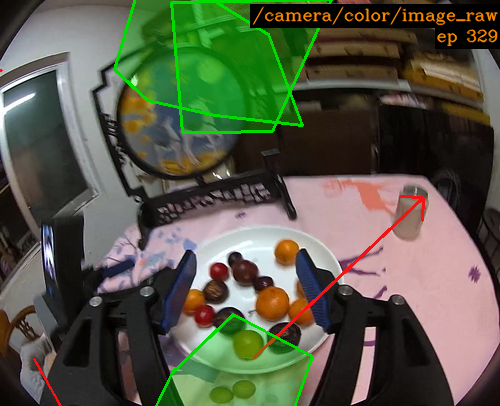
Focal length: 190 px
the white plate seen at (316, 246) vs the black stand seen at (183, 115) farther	black stand
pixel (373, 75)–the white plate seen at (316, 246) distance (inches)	39.6
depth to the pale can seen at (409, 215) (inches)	9.6
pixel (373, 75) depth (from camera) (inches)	26.6
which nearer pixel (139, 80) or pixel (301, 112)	pixel (139, 80)
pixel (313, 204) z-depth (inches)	17.1
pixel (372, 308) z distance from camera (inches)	2.6
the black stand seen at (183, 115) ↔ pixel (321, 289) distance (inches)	15.7
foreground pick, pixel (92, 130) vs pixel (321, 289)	pixel (321, 289)
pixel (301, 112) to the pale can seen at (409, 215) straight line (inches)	34.7
